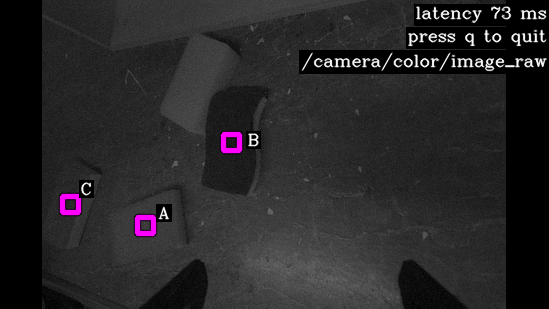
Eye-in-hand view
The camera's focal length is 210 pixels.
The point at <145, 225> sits 0.278 meters from the gripper's fingertips.
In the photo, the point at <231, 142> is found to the left of the gripper.
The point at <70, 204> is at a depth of 0.336 meters.
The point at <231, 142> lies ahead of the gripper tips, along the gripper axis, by 0.160 meters.
